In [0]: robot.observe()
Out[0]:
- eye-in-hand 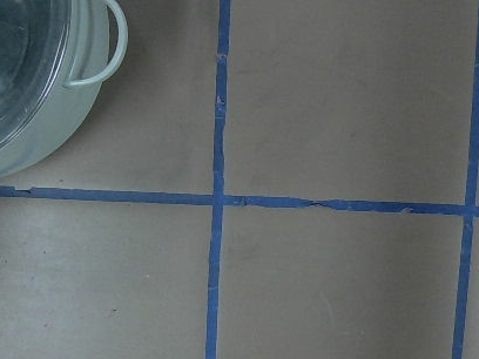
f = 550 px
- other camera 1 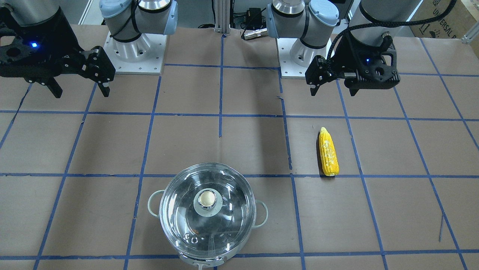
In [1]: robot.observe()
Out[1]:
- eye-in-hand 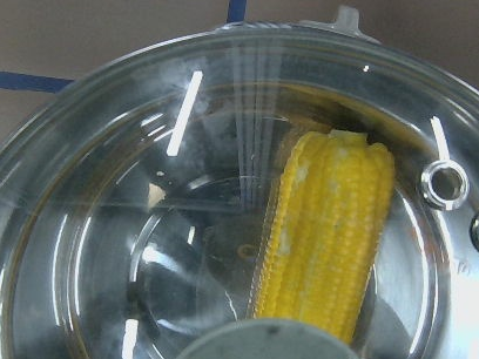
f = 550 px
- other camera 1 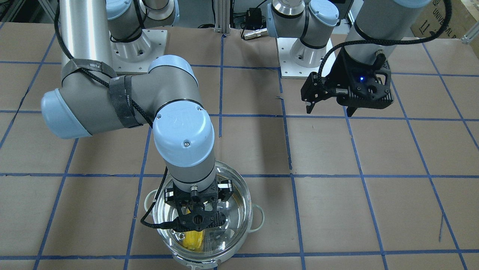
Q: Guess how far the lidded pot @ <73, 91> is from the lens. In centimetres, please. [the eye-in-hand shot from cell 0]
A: 39 centimeters.
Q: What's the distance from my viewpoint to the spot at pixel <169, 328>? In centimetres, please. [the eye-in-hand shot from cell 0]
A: 51 centimeters.
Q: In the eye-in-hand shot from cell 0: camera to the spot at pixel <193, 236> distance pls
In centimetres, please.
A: 51 centimeters.
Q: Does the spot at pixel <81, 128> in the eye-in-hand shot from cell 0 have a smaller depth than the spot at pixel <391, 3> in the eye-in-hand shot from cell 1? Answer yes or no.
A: No.
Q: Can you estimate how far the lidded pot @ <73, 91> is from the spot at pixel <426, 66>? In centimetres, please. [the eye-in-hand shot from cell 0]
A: 31 centimeters.
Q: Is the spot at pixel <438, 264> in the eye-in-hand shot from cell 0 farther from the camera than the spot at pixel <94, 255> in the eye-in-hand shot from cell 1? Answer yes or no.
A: Yes.
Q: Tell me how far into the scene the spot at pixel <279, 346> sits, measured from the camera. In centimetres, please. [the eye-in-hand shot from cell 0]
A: 51 centimeters.
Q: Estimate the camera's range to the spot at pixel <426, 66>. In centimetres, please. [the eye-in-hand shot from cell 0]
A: 50 centimeters.
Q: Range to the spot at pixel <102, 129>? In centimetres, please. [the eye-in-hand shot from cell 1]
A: 21 centimeters.
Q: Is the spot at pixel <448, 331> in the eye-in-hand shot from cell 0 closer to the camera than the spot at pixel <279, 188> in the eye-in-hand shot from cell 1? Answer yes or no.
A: No.
